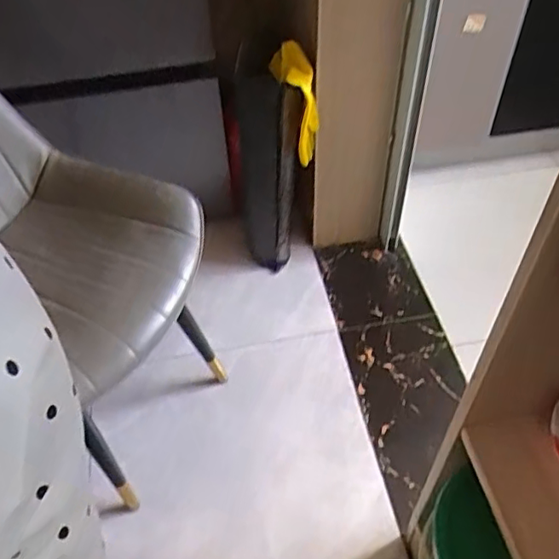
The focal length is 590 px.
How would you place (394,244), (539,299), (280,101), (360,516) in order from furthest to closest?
(394,244) > (280,101) > (360,516) > (539,299)

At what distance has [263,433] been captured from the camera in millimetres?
1324

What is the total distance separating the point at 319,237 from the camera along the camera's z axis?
7.159 ft

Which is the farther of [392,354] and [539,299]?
[392,354]

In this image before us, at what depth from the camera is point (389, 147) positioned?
159.5cm

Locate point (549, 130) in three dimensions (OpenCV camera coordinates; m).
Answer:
(0.893, -0.492, 1.993)

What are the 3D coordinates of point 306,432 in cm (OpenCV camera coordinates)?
(6.0, 34.2, 131.2)

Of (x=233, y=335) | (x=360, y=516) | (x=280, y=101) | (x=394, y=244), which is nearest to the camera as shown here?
(x=360, y=516)

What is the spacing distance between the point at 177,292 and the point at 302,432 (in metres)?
0.463

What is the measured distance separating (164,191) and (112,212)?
112 millimetres

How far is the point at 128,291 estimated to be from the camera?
3.545ft

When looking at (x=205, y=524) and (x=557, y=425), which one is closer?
(x=557, y=425)

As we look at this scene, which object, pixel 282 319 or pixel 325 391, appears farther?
pixel 282 319

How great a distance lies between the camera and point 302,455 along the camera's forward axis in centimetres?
128.0

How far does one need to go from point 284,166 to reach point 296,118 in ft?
0.413

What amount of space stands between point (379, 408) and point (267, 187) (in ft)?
2.070

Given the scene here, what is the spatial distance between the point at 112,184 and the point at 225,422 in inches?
23.33

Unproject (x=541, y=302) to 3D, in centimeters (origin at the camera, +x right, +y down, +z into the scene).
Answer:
(30.1, 2.6, 68.6)

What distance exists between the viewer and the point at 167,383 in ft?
4.788

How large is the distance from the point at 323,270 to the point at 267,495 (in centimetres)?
68.8

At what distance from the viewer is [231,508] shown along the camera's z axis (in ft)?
4.029

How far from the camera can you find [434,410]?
1436 millimetres

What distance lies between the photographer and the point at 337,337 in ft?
5.102
